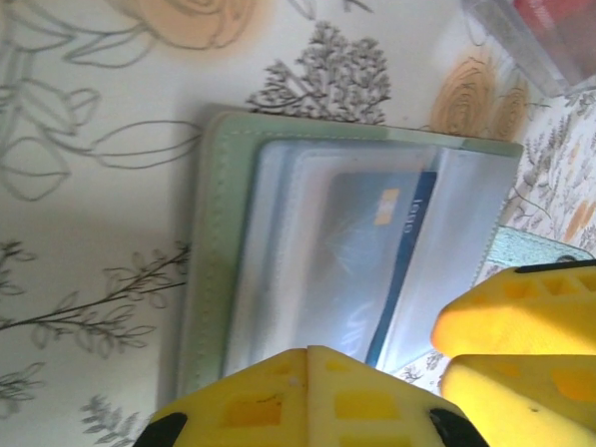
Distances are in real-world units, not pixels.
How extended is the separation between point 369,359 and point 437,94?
9.5cm

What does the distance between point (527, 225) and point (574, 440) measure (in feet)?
0.616

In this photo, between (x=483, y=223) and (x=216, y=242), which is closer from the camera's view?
(x=216, y=242)

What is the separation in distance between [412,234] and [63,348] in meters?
0.107

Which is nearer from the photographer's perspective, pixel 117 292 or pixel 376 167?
pixel 117 292

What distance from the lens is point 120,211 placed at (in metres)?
0.072

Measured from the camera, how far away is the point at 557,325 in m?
0.117

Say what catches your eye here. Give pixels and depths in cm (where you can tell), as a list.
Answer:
- card holder (199, 254): 8.5 cm
- clear box (536, 30)

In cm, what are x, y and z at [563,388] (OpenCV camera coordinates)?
(6.2, 3.9, 9.0)

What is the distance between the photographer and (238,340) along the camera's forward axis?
0.101 metres

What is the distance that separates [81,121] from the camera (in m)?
0.062

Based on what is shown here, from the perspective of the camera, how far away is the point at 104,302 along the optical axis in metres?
0.076

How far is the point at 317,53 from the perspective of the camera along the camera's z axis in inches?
3.42

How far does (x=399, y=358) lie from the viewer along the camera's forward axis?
0.534ft

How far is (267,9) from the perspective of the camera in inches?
2.96

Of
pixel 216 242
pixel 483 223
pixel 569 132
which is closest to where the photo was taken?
pixel 216 242

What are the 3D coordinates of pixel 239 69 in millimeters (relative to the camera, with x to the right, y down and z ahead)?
(-12, -30, 76)

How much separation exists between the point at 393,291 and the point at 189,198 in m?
0.087
